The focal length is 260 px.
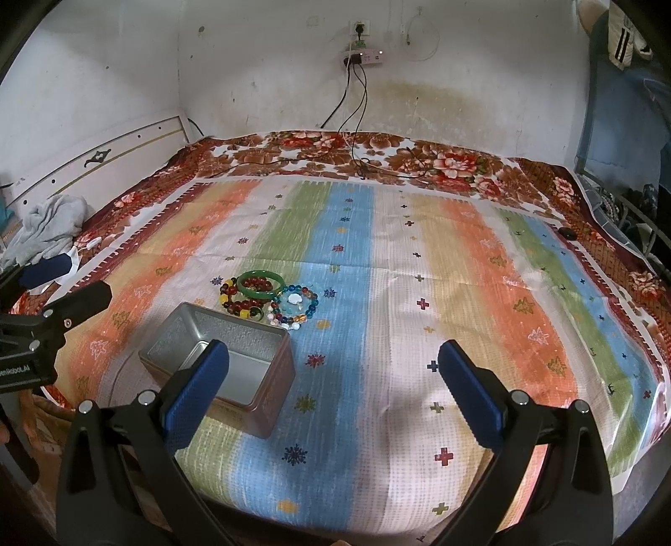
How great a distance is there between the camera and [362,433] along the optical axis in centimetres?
21.6

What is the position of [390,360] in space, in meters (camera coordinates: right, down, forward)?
(0.065, 0.105, 0.286)

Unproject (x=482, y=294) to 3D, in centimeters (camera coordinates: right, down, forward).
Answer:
(24.7, 3.8, 38.3)

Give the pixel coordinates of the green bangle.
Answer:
(260,287)

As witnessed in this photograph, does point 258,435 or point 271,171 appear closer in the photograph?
point 258,435

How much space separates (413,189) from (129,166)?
115.3 centimetres

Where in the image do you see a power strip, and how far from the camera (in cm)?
(364,57), 78.7 cm

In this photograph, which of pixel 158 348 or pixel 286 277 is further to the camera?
pixel 286 277

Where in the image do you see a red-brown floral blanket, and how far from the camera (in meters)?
(445,162), 0.869 meters

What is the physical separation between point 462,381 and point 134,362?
36.8cm

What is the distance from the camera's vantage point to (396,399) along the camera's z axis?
9.75 inches

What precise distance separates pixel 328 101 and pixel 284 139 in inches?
10.65

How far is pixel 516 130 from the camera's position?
0.85m

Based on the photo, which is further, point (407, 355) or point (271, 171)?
point (271, 171)

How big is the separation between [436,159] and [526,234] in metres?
0.47

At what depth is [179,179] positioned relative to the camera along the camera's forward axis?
0.81m

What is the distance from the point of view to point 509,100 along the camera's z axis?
2.544 feet

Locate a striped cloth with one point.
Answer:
[378,261]

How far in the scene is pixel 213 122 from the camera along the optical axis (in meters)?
1.10

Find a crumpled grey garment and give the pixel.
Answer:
(46, 229)

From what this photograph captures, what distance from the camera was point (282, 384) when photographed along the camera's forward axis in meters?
0.23

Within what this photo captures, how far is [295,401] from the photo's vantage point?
0.24 meters

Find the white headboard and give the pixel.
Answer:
(105,156)
